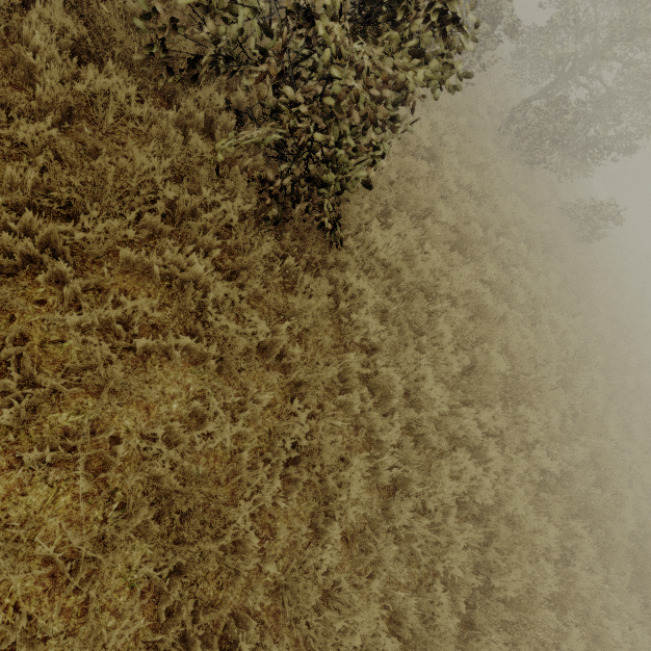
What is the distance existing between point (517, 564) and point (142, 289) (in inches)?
236

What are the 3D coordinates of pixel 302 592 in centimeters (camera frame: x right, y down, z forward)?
(-20, 230, 289)

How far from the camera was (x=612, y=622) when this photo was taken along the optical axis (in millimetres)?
5769

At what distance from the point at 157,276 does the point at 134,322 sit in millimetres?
530

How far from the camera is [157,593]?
267cm

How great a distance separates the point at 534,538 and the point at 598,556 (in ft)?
11.3

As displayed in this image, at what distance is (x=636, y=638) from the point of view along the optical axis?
651 cm

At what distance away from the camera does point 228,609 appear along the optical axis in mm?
2900

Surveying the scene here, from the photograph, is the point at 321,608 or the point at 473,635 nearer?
the point at 321,608

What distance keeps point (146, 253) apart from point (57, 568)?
277 centimetres

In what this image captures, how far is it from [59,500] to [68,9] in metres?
5.19

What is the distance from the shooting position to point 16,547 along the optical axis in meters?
2.21

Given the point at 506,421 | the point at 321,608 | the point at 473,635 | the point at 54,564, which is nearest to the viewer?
the point at 54,564

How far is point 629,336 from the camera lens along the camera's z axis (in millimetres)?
15985

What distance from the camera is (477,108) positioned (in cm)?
1321

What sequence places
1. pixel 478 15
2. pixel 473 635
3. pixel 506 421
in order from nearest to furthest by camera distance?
pixel 473 635 < pixel 506 421 < pixel 478 15

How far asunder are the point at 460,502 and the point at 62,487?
16.8 ft

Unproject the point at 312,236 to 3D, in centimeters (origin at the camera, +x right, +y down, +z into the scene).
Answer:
(-17, -117, 436)

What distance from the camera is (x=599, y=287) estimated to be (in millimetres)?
16430

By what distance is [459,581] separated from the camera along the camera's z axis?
4165 mm

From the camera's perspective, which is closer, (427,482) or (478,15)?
(427,482)

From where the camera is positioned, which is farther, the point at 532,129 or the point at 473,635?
the point at 532,129

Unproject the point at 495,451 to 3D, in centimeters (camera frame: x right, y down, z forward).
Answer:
(287, 213, 562)
